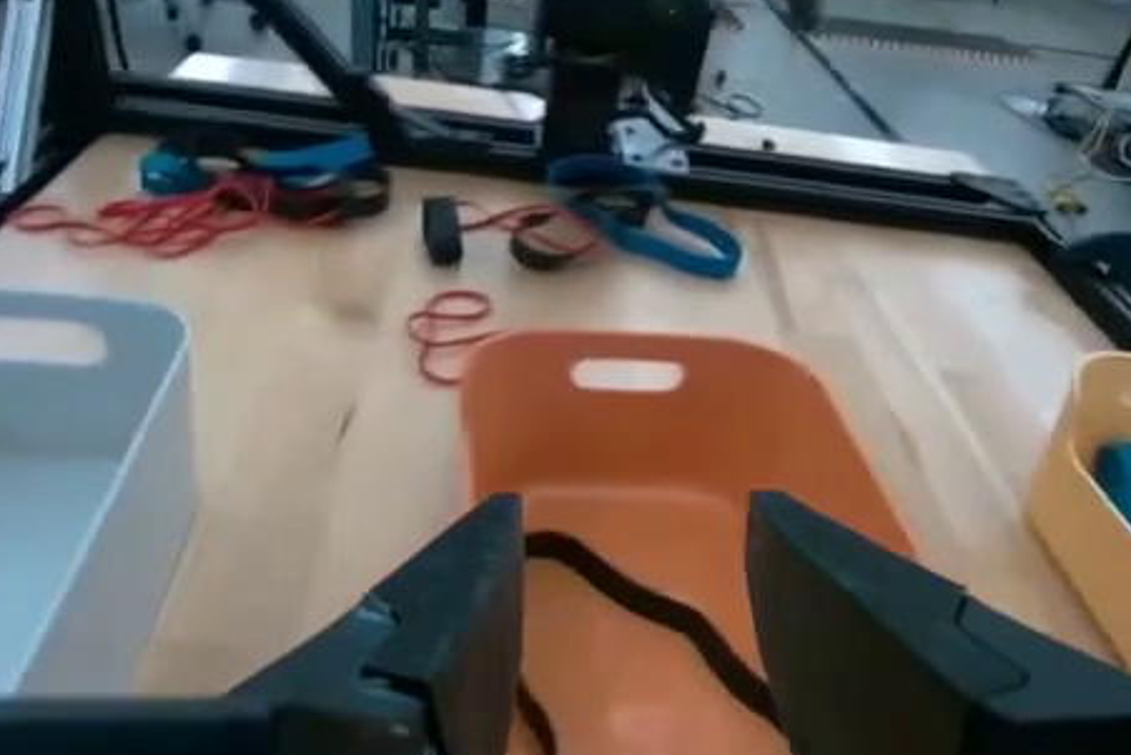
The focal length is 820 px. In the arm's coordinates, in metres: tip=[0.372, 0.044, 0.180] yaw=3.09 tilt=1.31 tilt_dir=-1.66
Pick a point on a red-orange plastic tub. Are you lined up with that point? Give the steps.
Red-orange plastic tub: at (630, 427)
Going straight down, the gripper lands: below the picture
Error right in the picture: about 0.043 m
Error up in the picture: about 0.202 m
Picture right, in the arm's axes = (cos(yaw), sin(yaw)) = (cos(3.09), sin(3.09)) = (-0.999, 0.052)
Picture up, in the arm's axes = (-sin(yaw), cos(yaw)) = (-0.052, -0.999)
Move = error right * picture right + error up * picture up = 0.043 * (-0.999, 0.052) + 0.202 * (-0.052, -0.999) = (-0.053, -0.200) m
Goal = tip + move = (0.372, 0.044) + (-0.053, -0.200) = (0.319, -0.156) m
Distance to move = sqrt((-0.053)^2 + (-0.200)^2) = 0.207 m
Lined up (within 0.02 m)? 0.207 >= 0.02, so no
